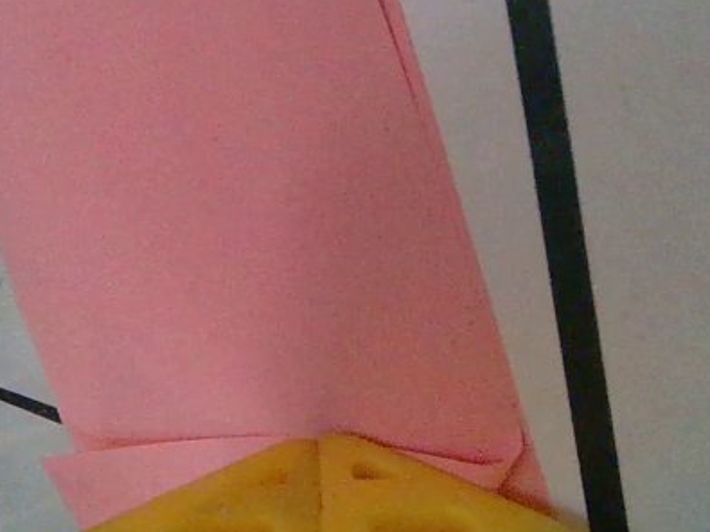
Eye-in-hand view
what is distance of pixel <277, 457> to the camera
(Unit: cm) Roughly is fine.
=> Around 8 cm.
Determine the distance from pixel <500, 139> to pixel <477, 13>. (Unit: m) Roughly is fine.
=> Around 0.01 m.
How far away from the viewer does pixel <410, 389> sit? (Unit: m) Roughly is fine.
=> Around 0.08 m.
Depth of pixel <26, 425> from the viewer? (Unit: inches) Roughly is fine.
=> Around 7 in.
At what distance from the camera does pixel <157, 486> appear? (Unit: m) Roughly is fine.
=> Around 0.13 m.
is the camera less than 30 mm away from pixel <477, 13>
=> No.
